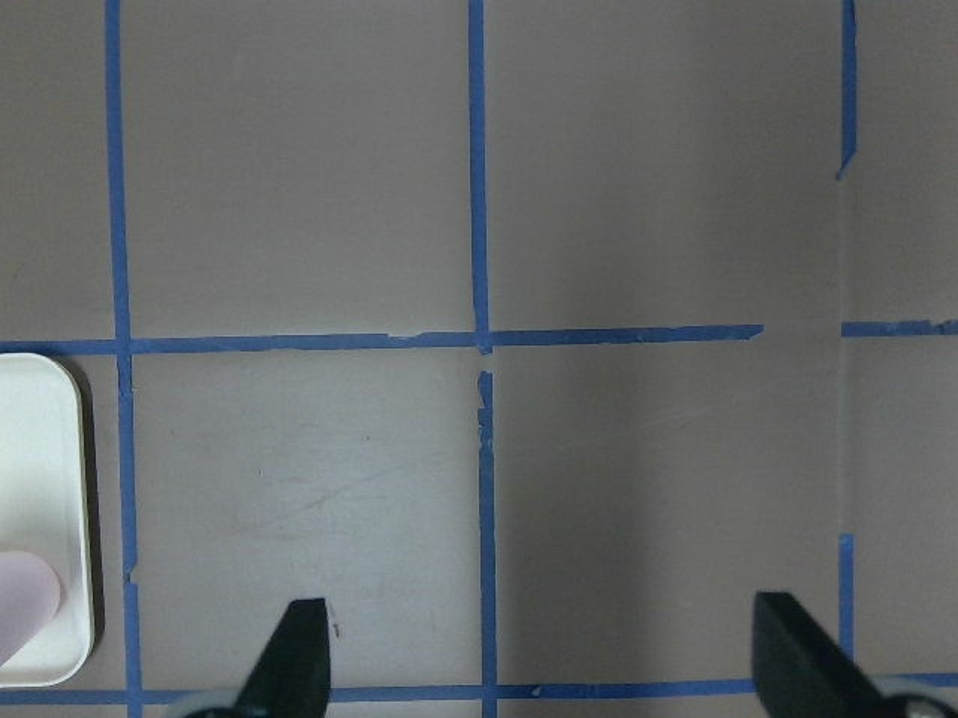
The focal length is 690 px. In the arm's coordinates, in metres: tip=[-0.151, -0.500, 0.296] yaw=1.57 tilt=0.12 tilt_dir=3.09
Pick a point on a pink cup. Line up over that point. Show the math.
Pink cup: at (23, 600)
Going straight down, the gripper lands at: (503, 452)
Offset right in the picture: about -0.298 m
Offset up in the picture: about -0.079 m
Picture right, in the arm's axes = (cos(yaw), sin(yaw)) = (cos(1.57), sin(1.57)) = (0.001, 1.000)
Picture up, in the arm's axes = (-sin(yaw), cos(yaw)) = (-1.000, 0.001)
Move = offset right * picture right + offset up * picture up = -0.298 * (0.001, 1.000) + (-0.079) * (-1.000, 0.001) = (0.079, -0.298) m
Goal = tip + move = (-0.151, -0.500) + (0.079, -0.298) = (-0.072, -0.798) m
Length of the move = sqrt(0.079^2 + (-0.298)^2) = 0.308 m
Lined up before moving (within 0.02 m)? 0.308 >= 0.02, so no
